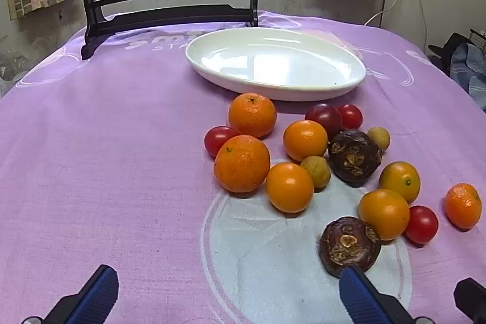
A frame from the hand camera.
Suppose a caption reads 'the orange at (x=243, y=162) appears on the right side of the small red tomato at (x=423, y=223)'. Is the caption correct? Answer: no
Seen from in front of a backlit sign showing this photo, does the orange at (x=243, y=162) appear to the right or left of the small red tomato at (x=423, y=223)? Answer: left
